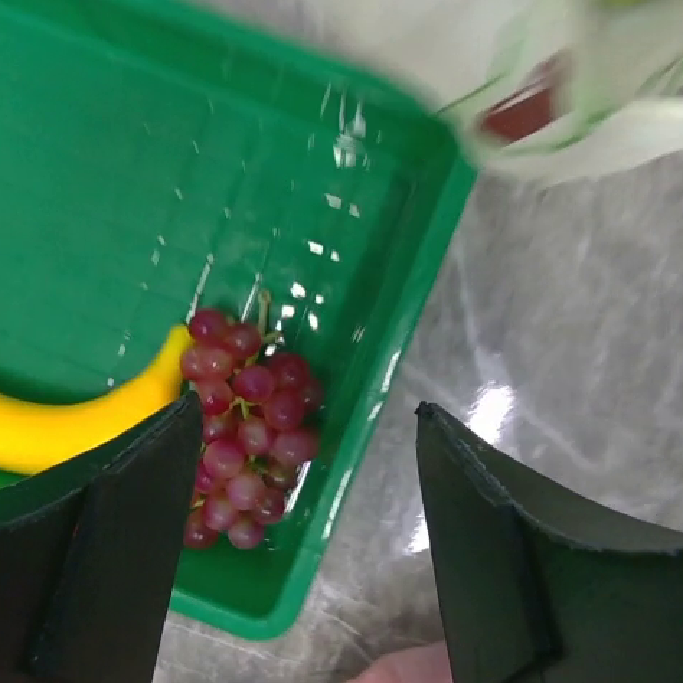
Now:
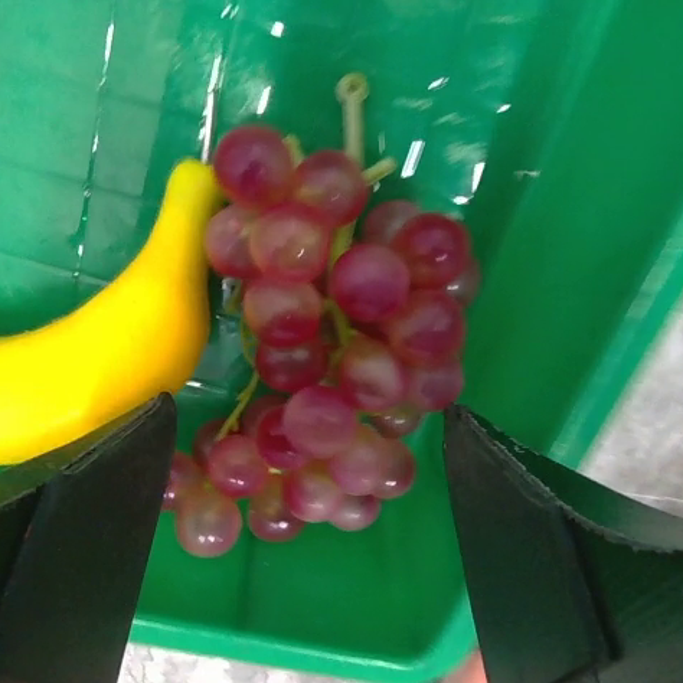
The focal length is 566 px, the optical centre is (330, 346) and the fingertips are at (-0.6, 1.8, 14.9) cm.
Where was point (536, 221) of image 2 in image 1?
[359, 371]
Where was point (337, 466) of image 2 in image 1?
[231, 486]
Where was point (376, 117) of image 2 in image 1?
[275, 311]
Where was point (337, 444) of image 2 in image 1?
[231, 471]
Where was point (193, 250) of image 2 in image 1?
[175, 368]
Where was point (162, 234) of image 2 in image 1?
[159, 359]
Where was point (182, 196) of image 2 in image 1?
[173, 341]
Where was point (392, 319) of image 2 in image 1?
[264, 404]
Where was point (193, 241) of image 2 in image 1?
[175, 363]
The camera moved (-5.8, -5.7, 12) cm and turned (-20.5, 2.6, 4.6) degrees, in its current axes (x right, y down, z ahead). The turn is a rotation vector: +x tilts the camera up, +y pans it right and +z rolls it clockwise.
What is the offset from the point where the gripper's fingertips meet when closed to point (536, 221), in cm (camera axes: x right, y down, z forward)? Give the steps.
Same point in image 1: (359, 371)
Lens distortion: small
With the camera's turn undone = (359, 371) rotated by (20.5, -2.6, -4.6) degrees = (327, 161)
Parallax in x = 327 − 536 = -209 px
Pixels from centre = 327 − 330 = -3 px
Depth = (focal length × move right − pixels from centre × move ahead) ÷ parallax = (566 × (-5.8) − (-3) × 12) ÷ (-209) = (-3282.8 − (-36)) ÷ (-209) = -3246.8 ÷ (-209) = 15.5 cm
Right of the camera = (x − centre x) × depth ÷ focal length = (536 − 330) × 15.5 ÷ 566 = 5.6 cm
Down from the camera = (y − centre y) × depth ÷ focal length = (221 − 346) × 15.5 ÷ 566 = -3.4 cm
From the fingertips = (right, down, depth) − fingertips = (5.6, -3.4, 15.5) − (-0.6, 1.8, 14.9) = (6.2, -5.2, 0.6) cm
Would closing now pinch that exact spot? no
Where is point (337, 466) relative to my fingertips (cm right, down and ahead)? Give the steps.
Same point in image 1: (231, 486)
Lens distortion: small
With the camera's turn undone = (231, 486) rotated by (20.5, -2.6, -4.6) degrees = (210, 289)
Parallax in y = 289 − 466 = -177 px
Pixels from centre = 289 − 346 = -57 px
Depth = (focal length × move down − pixels from centre × move ahead) ÷ parallax = (566 × (-5.7) − (-57) × 12) ÷ (-177) = (-3226.2 − (-684)) ÷ (-177) = -2542.2 ÷ (-177) = 14.4 cm
Right of the camera = (x − centre x) × depth ÷ focal length = (337 − 330) × 14.4 ÷ 566 = 0.2 cm
Down from the camera = (y − centre y) × depth ÷ focal length = (466 − 346) × 14.4 ÷ 566 = 3.1 cm
From the fingertips = (right, down, depth) − fingertips = (0.2, 3.1, 14.4) − (-0.6, 1.8, 14.9) = (0.8, 1.3, -0.5) cm
Would closing now pinch that exact spot? yes
